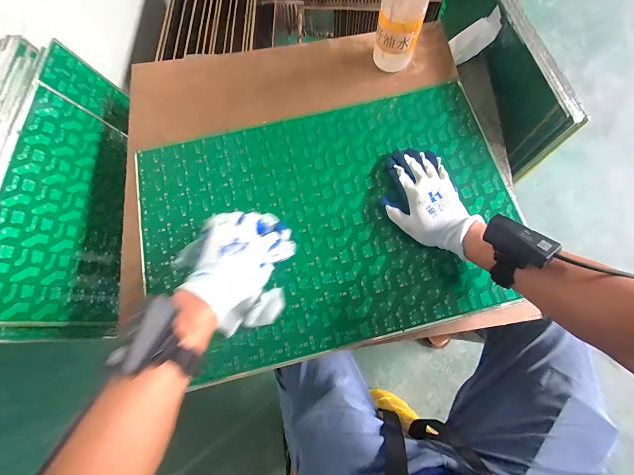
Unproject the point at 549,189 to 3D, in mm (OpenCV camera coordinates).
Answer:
(1043, -217, 1251)

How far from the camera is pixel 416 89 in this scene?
523 mm

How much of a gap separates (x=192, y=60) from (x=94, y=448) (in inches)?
24.05

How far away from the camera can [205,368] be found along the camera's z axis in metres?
0.398

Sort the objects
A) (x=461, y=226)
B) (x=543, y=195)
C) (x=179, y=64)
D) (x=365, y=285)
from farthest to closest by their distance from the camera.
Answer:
1. (x=543, y=195)
2. (x=179, y=64)
3. (x=365, y=285)
4. (x=461, y=226)

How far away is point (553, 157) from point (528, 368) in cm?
107.1

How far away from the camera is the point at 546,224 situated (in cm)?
140.2

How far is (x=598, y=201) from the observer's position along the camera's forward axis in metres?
1.211

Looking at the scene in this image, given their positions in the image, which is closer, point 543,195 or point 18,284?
point 18,284

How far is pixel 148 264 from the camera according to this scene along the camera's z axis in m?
0.440

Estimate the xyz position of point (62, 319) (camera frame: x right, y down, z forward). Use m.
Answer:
(-0.442, 0.142, 0.483)

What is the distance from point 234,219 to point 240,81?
317 mm

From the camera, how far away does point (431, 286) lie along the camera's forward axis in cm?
42.5

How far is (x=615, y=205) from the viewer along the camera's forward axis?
1.193 meters

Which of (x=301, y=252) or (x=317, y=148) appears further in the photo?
(x=317, y=148)

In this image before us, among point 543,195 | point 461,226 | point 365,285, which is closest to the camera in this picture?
point 461,226

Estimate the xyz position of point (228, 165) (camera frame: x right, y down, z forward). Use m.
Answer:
(-0.155, -0.126, 0.488)

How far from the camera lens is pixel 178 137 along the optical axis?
54.7cm

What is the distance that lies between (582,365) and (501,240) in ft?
0.840

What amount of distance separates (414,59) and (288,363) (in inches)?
23.47

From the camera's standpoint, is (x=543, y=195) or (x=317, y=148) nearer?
(x=317, y=148)

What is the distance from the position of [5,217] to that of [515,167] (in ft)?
2.953

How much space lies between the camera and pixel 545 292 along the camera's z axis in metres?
0.314
